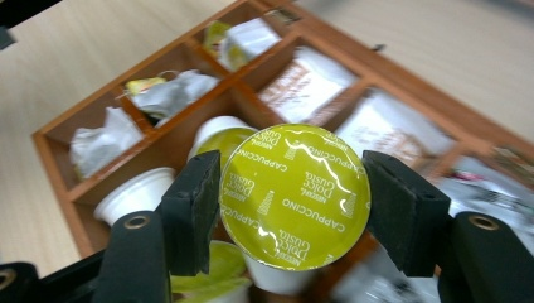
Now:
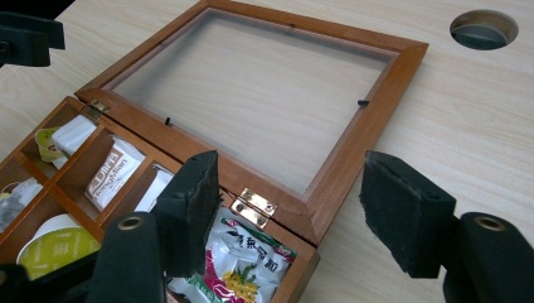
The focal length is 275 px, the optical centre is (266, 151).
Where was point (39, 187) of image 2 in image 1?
[211, 80]
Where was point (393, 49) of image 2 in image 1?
out of view
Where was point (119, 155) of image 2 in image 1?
[303, 71]
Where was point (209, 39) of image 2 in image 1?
out of view
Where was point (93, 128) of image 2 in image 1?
[274, 35]
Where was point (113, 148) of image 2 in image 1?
[295, 62]
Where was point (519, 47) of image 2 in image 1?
out of view
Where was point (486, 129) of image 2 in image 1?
out of view
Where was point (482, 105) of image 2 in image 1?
out of view
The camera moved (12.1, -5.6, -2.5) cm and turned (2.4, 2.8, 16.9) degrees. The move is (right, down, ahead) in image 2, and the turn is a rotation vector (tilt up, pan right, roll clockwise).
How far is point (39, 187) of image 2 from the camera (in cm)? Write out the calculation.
Same point in image 1: (211, 80)
Lens distortion: small
With the camera's turn undone = (211, 80) rotated by (-2.4, -2.8, -16.9) degrees = (181, 112)
Parallax in x = 181 − 39 = 142 px
Pixels from centre = 181 − 266 = -85 px
Depth = (focal length × move right − pixels from centre × move ahead) ÷ parallax = (275 × 12.1 − (-85) × (-2.5)) ÷ 142 = (3327.5 − 212.5) ÷ 142 = 3115 ÷ 142 = 21.9 cm
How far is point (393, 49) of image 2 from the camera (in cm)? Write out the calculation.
Same point in image 1: out of view, so can't triangulate
Depth ≈ 23.2 cm
